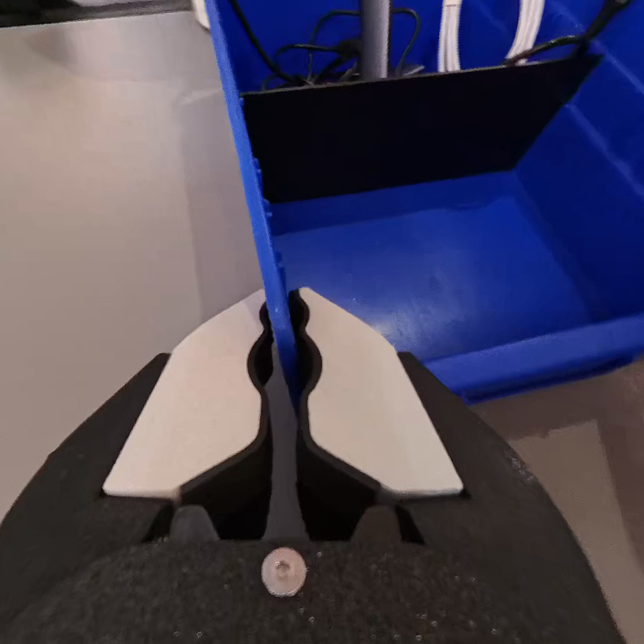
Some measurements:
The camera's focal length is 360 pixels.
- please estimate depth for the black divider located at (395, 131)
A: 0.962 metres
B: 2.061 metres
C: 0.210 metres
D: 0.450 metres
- C
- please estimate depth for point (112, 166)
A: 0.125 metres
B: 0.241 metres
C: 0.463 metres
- B
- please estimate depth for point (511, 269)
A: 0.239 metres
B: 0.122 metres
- A
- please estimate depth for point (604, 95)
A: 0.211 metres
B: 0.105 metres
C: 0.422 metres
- A
